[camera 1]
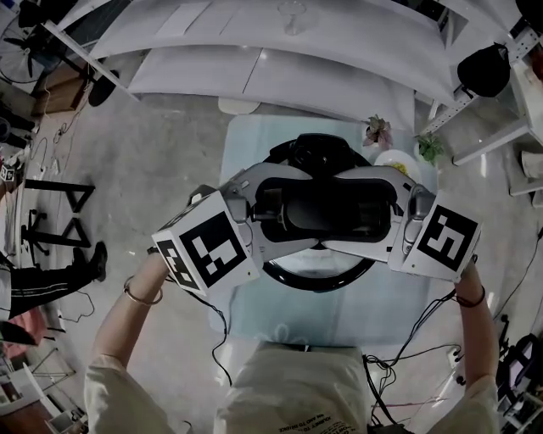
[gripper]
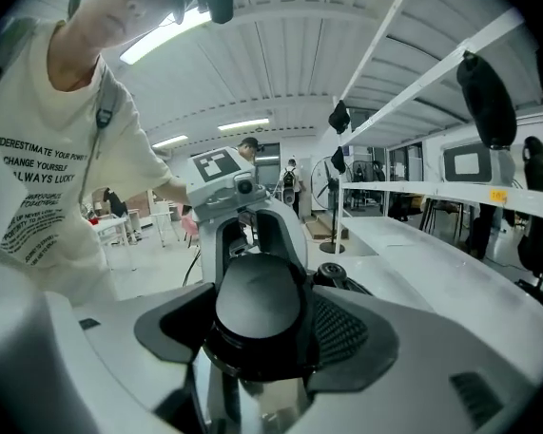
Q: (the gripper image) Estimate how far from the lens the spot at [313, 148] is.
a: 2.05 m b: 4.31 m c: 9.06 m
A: b: 4.31 m
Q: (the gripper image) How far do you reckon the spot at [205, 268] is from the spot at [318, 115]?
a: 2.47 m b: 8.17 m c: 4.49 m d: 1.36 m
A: c: 4.49 m
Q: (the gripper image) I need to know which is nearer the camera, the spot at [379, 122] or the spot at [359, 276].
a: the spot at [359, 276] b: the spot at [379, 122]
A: b: the spot at [379, 122]
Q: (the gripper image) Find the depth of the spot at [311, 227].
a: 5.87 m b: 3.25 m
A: b: 3.25 m
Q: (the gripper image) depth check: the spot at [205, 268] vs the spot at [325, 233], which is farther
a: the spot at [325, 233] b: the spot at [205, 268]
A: a: the spot at [325, 233]
